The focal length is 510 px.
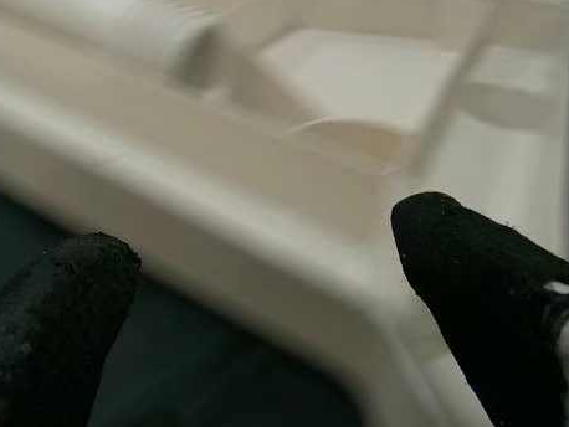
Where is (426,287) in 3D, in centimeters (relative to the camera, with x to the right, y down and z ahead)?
(2.5, 1.3, 9.1)

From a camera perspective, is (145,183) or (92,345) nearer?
(92,345)

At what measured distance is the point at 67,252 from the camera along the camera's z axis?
0.08 meters

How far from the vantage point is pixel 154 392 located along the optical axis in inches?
5.95

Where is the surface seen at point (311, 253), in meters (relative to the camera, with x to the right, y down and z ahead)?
(0.007, 0.011, 0.141)

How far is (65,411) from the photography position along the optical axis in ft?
0.22

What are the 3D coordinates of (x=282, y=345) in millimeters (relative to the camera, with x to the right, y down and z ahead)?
(-1, 43, 166)

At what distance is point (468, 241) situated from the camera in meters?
0.08

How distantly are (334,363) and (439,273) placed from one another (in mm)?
83

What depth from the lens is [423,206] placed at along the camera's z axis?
95mm

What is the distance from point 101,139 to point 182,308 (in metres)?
0.06

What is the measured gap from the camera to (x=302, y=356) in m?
0.16

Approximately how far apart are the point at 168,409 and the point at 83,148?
0.280 feet

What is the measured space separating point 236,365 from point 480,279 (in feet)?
0.34

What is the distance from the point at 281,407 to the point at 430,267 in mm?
84

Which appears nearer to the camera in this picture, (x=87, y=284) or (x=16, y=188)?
(x=87, y=284)

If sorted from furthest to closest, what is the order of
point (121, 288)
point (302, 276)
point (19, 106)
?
point (19, 106) > point (302, 276) > point (121, 288)

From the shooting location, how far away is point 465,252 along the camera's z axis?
0.08 m

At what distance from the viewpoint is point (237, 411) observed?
5.91 inches

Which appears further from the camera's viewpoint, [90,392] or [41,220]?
[41,220]

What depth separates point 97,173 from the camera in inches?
6.23

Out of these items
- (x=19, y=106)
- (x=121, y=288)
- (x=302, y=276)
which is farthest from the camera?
(x=19, y=106)
